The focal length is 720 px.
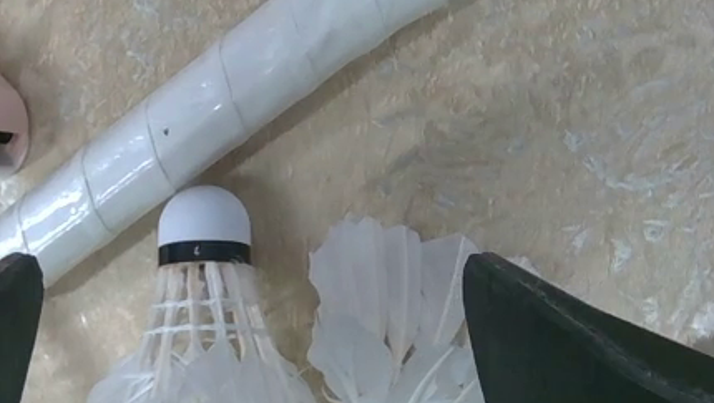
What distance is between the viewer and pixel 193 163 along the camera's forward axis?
193mm

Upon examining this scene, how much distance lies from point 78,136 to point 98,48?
29mm

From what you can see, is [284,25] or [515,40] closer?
[284,25]

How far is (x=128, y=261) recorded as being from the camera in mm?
223

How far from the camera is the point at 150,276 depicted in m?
0.222

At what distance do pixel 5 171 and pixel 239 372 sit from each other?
0.361 feet

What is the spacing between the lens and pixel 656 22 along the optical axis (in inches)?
7.94

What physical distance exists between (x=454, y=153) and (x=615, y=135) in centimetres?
4.2

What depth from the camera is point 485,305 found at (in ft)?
0.463

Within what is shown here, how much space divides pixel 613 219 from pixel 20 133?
178 mm

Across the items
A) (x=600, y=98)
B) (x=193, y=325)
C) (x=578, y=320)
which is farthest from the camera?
(x=600, y=98)

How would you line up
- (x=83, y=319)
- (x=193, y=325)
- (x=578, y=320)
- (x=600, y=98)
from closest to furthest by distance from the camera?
(x=578, y=320) → (x=193, y=325) → (x=600, y=98) → (x=83, y=319)

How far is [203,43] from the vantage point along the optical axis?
0.218 meters

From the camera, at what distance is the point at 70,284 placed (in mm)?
225

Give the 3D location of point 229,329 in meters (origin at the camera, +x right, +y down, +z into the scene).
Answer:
(-0.033, 0.033, 0.183)

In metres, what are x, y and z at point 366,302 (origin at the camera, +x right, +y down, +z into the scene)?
(0.002, 0.026, 0.185)

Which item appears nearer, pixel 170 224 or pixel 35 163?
pixel 170 224

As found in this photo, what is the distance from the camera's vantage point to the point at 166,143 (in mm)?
189

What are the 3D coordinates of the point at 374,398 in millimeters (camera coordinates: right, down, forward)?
(4, 49, 181)

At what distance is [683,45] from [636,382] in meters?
0.139

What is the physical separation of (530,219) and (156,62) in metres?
0.121

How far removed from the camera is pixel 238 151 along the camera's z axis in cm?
21.7
